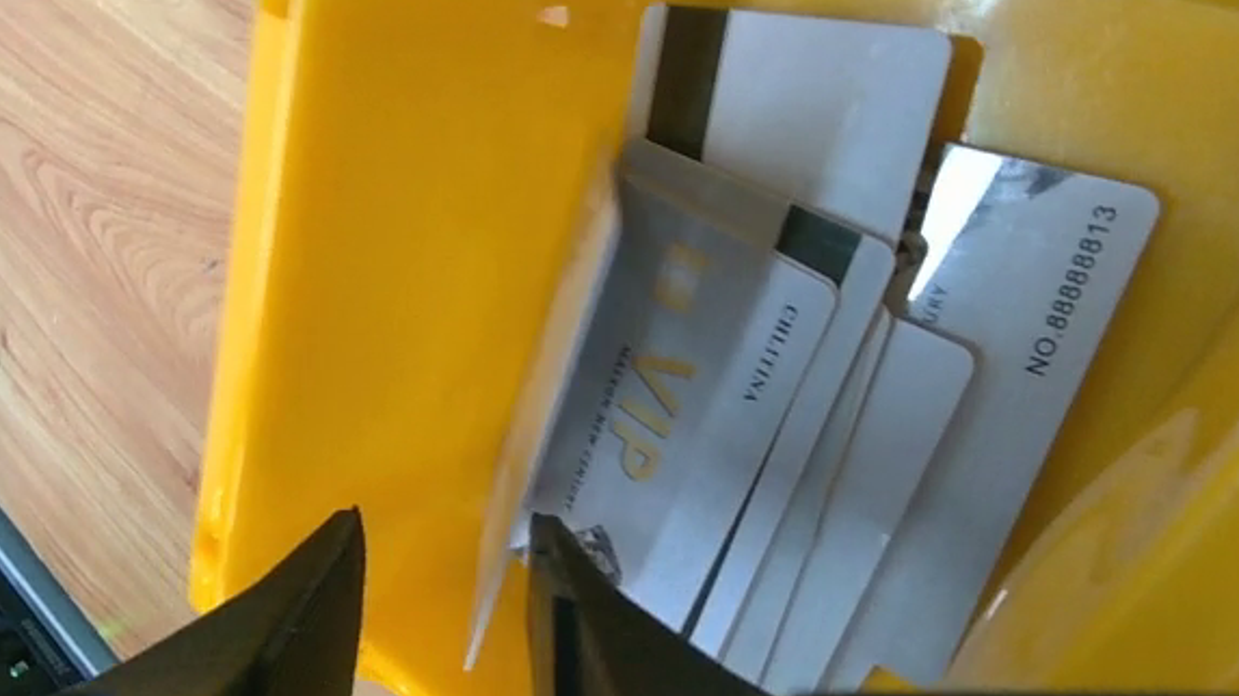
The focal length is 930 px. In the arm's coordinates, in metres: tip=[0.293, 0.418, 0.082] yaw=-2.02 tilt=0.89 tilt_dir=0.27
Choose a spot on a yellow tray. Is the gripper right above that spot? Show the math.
Yellow tray: at (1183, 31)
Where the gripper would land: (594, 475)
Gap right in the image ≈ 0.082 m
Gap up in the image ≈ 0.074 m
Image right, in the arm's axes = (cos(yaw), sin(yaw)) = (cos(-2.02), sin(-2.02)) = (-0.434, -0.901)
Image up, in the arm's axes = (-sin(yaw), cos(yaw)) = (0.901, -0.434)
Move = gap right · image right + gap up · image up = 0.082 · (-0.434, -0.901) + 0.074 · (0.901, -0.434) = (0.031, -0.106) m
Target = tip + move = (0.293, 0.418) + (0.031, -0.106) = (0.324, 0.312) m
Length of the move = √(0.031² + (-0.106)²) = 0.110 m
Lined up (within 0.02 m)? 0.110 ≥ 0.02, so no
